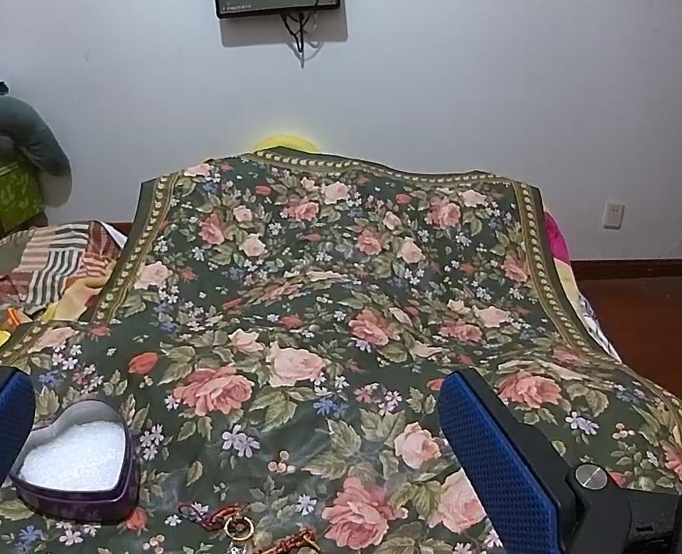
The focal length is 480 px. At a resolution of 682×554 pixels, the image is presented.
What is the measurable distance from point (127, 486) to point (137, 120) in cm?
154.1

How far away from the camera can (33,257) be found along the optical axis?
1023 millimetres

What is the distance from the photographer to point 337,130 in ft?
5.047

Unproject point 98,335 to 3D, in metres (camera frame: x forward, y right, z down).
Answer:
(0.433, -0.237, 0.062)

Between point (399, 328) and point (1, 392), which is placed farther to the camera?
point (399, 328)

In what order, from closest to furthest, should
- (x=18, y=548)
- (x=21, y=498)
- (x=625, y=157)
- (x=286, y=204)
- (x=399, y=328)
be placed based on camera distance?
(x=18, y=548) < (x=21, y=498) < (x=399, y=328) < (x=286, y=204) < (x=625, y=157)

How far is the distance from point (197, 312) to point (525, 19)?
4.516ft

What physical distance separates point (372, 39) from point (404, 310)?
1099 millimetres

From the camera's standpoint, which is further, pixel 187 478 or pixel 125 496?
pixel 187 478

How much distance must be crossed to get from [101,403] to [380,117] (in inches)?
53.86

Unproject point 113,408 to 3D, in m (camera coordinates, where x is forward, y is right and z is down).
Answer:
(0.327, -0.167, 0.103)

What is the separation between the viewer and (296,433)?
337 mm

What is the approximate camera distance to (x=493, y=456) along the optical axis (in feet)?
0.309

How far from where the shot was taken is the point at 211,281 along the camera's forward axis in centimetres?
68.4

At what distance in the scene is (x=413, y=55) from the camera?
4.614 feet

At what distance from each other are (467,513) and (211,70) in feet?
4.999

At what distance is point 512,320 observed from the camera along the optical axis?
661mm

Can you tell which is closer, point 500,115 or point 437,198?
point 437,198

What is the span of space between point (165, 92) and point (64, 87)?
16.46 inches

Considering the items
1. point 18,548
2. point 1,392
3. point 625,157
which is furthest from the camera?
point 625,157

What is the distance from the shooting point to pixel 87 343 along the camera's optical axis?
424 millimetres

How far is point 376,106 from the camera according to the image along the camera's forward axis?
1.493 meters

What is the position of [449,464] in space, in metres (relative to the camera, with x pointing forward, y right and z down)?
(0.314, 0.080, 0.129)
